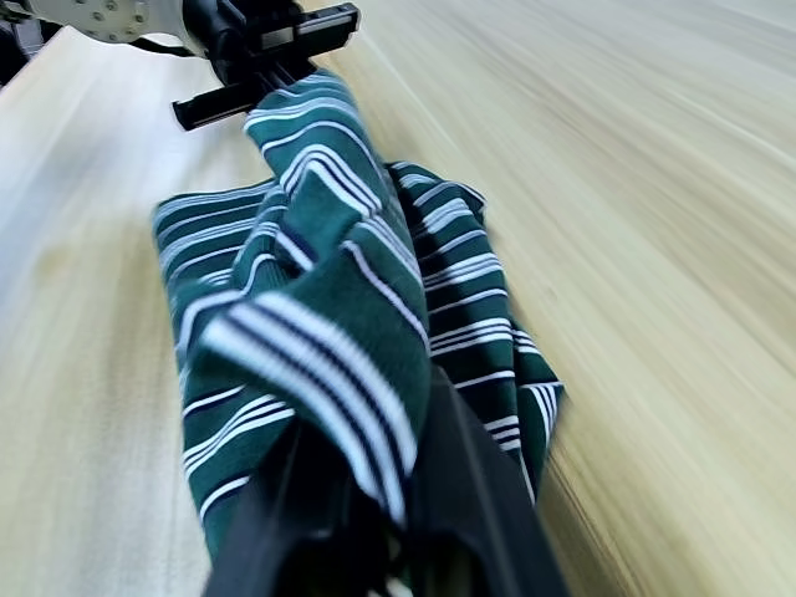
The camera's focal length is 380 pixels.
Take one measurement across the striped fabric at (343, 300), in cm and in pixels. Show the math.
True span ≈ 16.4 cm
Endpoints: (173, 327), (503, 275)
Apparent span = √((503 - 173)² + (327 - 275)²) = 334 px
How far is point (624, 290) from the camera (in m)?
0.193
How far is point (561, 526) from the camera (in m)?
0.132
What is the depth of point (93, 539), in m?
0.142
